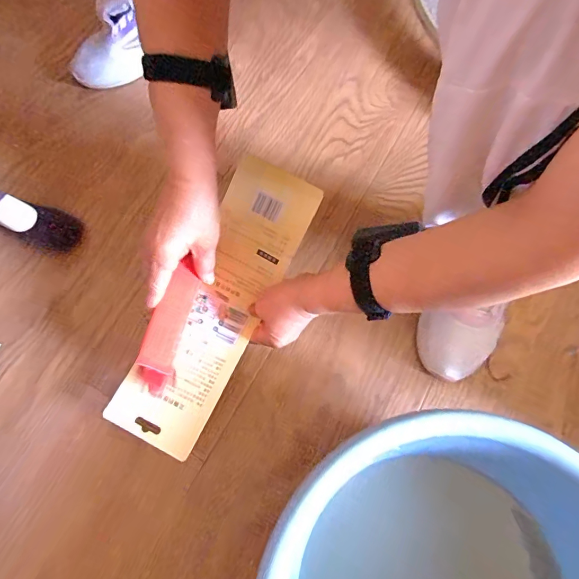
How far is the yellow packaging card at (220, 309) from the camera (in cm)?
46.6
